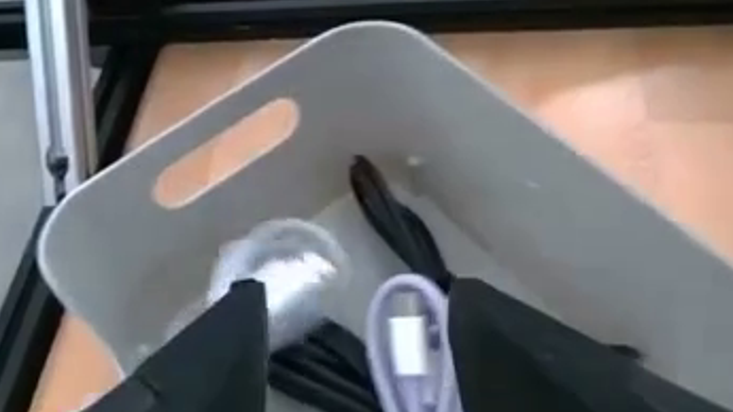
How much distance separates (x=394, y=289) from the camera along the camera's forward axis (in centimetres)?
23.6

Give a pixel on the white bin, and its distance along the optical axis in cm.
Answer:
(559,219), 20.6 cm

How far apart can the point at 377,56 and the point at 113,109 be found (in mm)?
161

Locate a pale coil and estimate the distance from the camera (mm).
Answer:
[281,266], 235 mm

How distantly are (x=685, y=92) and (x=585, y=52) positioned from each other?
4.6 cm

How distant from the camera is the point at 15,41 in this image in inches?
14.15

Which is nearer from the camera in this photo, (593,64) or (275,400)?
(275,400)

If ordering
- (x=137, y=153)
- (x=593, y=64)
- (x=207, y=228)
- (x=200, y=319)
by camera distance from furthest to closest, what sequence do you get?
(x=593, y=64) → (x=207, y=228) → (x=137, y=153) → (x=200, y=319)

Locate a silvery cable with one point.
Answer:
[406,372]

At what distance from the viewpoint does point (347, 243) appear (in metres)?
0.267

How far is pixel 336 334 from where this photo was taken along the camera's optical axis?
0.237 metres

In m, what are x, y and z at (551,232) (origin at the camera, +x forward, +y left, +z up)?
(0.214, -0.055, -0.008)

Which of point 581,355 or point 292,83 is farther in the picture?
point 292,83

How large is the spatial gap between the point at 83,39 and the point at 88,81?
0.019 meters

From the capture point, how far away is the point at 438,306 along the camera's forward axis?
9.09 inches

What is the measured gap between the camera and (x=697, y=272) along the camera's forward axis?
17.2 centimetres

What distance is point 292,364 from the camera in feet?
0.769

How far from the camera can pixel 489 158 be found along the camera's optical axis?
0.715 ft

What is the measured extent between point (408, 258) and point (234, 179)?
6.9 centimetres

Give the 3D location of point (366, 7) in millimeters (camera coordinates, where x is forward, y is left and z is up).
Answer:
(329, 1, 95)
